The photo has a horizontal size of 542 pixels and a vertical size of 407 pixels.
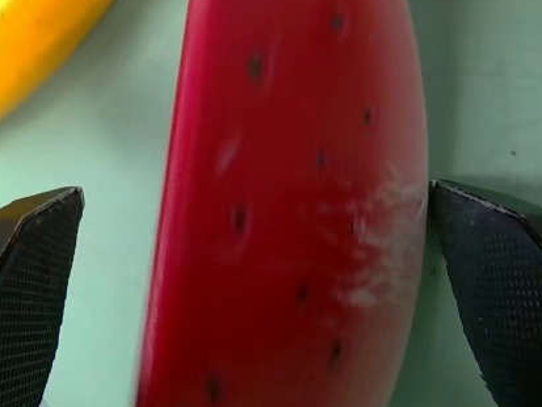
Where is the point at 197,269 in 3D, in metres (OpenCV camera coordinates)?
(-0.008, 0.007, 0.059)

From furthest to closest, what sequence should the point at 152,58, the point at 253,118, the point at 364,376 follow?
the point at 152,58 → the point at 364,376 → the point at 253,118

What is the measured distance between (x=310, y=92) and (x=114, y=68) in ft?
0.254

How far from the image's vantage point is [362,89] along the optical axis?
0.074 m

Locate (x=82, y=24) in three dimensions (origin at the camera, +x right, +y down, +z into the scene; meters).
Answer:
(-0.044, -0.042, 0.115)

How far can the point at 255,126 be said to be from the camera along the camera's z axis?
62mm

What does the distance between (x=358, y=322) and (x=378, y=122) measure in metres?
0.029

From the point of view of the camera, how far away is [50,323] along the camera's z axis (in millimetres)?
81

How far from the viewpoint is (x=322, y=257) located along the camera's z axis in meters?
0.070

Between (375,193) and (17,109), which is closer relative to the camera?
(375,193)

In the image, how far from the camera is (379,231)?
80mm

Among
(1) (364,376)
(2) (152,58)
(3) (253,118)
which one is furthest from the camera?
(2) (152,58)

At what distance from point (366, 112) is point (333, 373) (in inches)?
1.44

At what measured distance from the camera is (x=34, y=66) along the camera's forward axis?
11.4cm

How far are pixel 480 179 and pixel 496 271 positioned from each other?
0.027m

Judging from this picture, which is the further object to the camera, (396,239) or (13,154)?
(13,154)

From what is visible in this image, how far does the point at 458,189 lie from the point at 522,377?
2.9 cm

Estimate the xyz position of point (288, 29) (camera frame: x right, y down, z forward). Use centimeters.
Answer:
(0.2, -2.2, 6.3)

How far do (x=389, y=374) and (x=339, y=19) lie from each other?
5.7cm

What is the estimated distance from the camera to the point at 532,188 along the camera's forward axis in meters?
0.103

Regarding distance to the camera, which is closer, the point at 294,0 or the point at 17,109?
the point at 294,0

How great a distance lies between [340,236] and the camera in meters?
0.073

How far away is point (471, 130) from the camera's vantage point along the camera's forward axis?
10.4 cm
